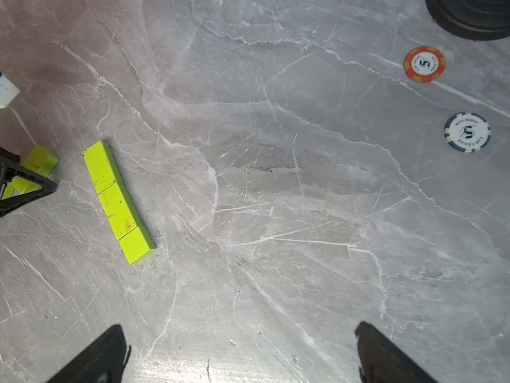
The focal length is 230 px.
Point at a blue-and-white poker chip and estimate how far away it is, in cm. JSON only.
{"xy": [467, 131], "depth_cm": 24.2}
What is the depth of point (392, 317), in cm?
22.9
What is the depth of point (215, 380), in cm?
24.7
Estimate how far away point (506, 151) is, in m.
0.23
